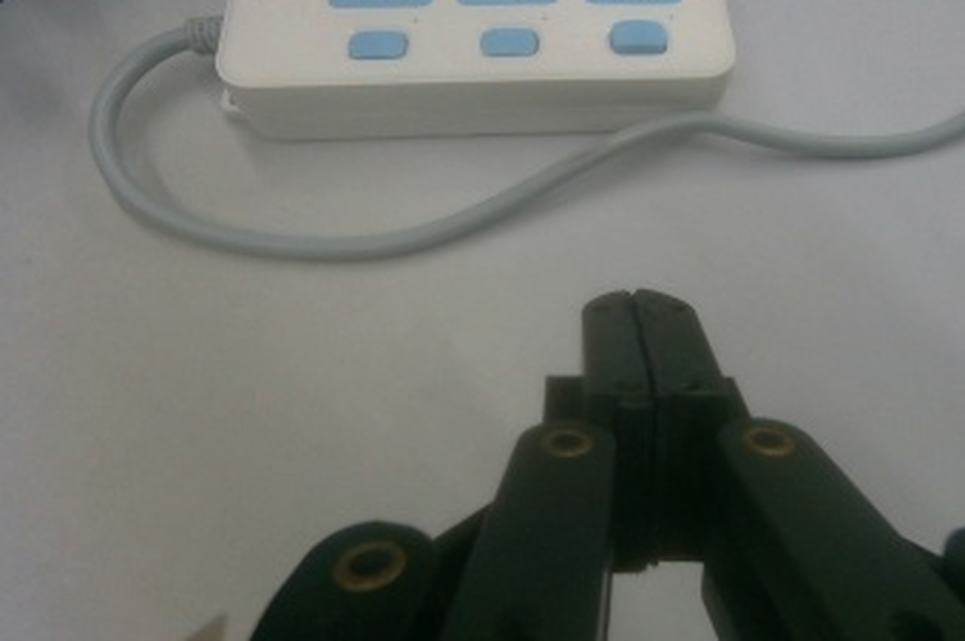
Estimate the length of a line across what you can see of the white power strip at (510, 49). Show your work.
True size ≈ 16.5 cm
Edges: (219, 49), (733, 49)
Size in the image = 733 - 219 = 514 px
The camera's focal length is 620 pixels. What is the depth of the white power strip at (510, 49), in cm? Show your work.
Distance from the camera = focal length × true size / size in the image = 620 × 16.5 / 514 = 19.9 cm
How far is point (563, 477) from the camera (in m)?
0.068
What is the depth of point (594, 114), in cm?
21.2
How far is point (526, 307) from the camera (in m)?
0.197
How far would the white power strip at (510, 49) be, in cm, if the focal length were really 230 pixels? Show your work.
Distance from the camera = focal length × true size / size in the image = 230 × 16.5 / 514 = 7.4 cm
